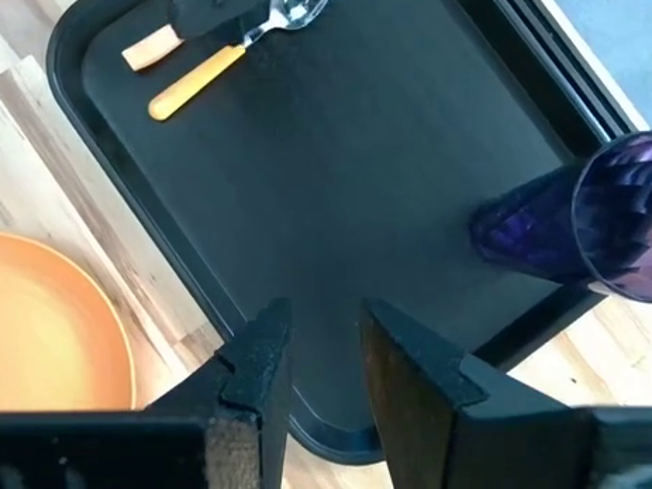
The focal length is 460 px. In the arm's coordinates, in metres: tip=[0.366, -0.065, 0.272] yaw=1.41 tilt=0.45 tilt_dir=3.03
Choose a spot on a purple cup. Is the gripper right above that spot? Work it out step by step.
Purple cup: pixel (611, 227)
Going straight down, the gripper lands at: (308, 287)
Offset right in the picture ~ 0.182 m
Offset up in the picture ~ 0.039 m
Picture right, in the arm's axes = (cos(yaw), sin(yaw)) = (cos(1.41), sin(1.41)) = (0.160, 0.987)
Picture up, in the arm's axes = (-sin(yaw), cos(yaw)) = (-0.987, 0.160)
Move = offset right * picture right + offset up * picture up = 0.182 * (0.160, 0.987) + 0.039 * (-0.987, 0.160) = (-0.009, 0.186) m
Target = tip + move = (0.366, -0.065) + (-0.009, 0.186) = (0.357, 0.121) m
Length of the move = sqrt((-0.009)**2 + 0.186**2) = 0.186 m
Lined up (within 0.02 m)? 0.186 >= 0.02, so no
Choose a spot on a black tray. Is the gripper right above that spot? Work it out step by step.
Black tray: pixel (386, 114)
Going straight down, the gripper lands at: (308, 287)
Offset right in the picture ~ 0.069 m
Offset up in the picture ~ 0.150 m
Picture right, in the arm's axes = (cos(yaw), sin(yaw)) = (cos(1.41), sin(1.41)) = (0.160, 0.987)
Picture up, in the arm's axes = (-sin(yaw), cos(yaw)) = (-0.987, 0.160)
Move = offset right * picture right + offset up * picture up = 0.069 * (0.160, 0.987) + 0.150 * (-0.987, 0.160) = (-0.137, 0.092) m
Target = tip + move = (0.366, -0.065) + (-0.137, 0.092) = (0.229, 0.027) m
Length of the move = sqrt((-0.137)**2 + 0.092**2) = 0.165 m
Lined up (within 0.02 m)? 0.165 >= 0.02, so no
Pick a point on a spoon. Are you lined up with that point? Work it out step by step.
Spoon: pixel (296, 9)
Going straight down, the gripper lands at: (308, 287)
Offset right in the picture ~ -0.009 m
Offset up in the picture ~ 0.239 m
Picture right, in the arm's axes = (cos(yaw), sin(yaw)) = (cos(1.41), sin(1.41)) = (0.160, 0.987)
Picture up, in the arm's axes = (-sin(yaw), cos(yaw)) = (-0.987, 0.160)
Move = offset right * picture right + offset up * picture up = -0.009 * (0.160, 0.987) + 0.239 * (-0.987, 0.160) = (-0.237, 0.029) m
Target = tip + move = (0.366, -0.065) + (-0.237, 0.029) = (0.129, -0.036) m
Length of the move = sqrt((-0.237)**2 + 0.029**2) = 0.239 m
Lined up (within 0.02 m)? 0.239 >= 0.02, so no
